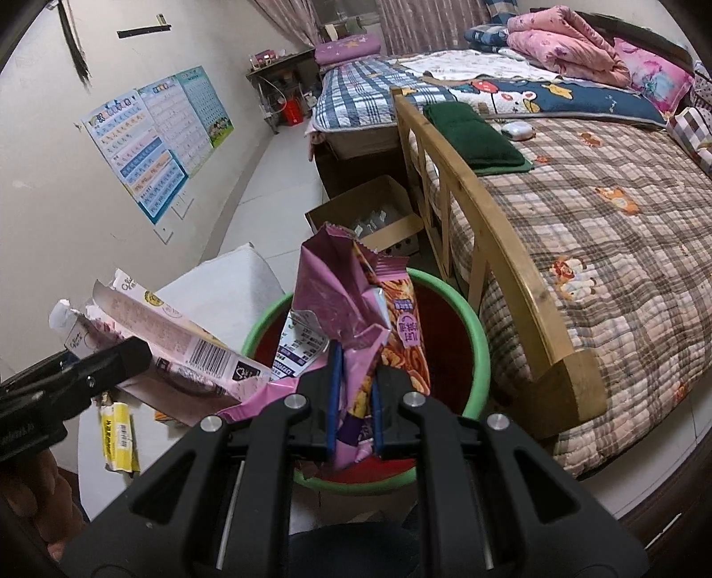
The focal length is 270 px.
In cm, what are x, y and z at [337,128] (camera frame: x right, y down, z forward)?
(-4.6, -42.4, 68.5)

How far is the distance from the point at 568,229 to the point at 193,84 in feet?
6.383

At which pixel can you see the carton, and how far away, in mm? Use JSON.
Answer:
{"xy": [177, 337], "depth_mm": 140}

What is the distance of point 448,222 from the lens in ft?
1.477

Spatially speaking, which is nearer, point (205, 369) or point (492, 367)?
point (205, 369)

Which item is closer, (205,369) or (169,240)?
(205,369)

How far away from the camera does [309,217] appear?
0.777 meters

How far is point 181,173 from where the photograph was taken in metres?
1.088

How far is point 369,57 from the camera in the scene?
176.7 centimetres

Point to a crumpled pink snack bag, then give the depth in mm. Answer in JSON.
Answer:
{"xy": [351, 320], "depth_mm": 116}

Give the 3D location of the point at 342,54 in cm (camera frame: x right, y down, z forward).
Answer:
(-10.2, -192.7, 176.5)

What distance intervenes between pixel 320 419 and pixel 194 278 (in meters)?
0.470

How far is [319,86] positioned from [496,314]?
277.5cm

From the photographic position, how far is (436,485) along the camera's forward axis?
4.6 centimetres

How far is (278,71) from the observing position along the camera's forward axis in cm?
208.3

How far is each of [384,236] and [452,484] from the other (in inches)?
28.78

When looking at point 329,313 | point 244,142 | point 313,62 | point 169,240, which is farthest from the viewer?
point 313,62

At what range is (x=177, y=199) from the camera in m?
1.053

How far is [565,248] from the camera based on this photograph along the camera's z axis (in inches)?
12.42
